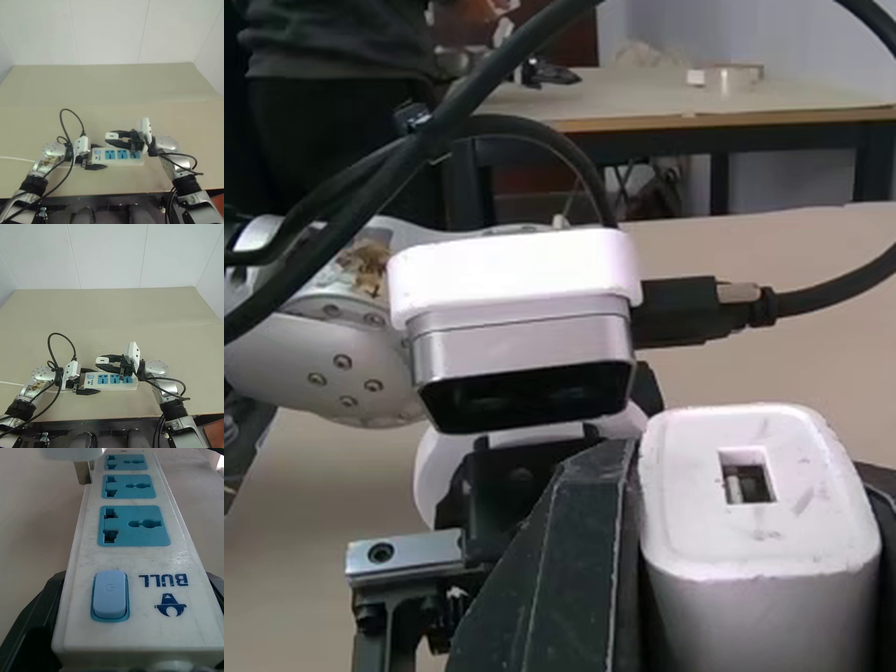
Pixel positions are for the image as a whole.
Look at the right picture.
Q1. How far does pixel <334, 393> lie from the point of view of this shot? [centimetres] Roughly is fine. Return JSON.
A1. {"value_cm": 26}

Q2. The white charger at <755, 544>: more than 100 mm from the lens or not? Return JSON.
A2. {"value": false}

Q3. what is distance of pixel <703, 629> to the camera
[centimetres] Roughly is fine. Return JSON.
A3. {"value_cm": 7}

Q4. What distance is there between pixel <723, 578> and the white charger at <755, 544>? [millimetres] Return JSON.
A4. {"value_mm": 5}

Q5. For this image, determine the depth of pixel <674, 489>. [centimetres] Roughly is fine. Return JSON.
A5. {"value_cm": 8}

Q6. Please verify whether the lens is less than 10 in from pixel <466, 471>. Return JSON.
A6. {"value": true}

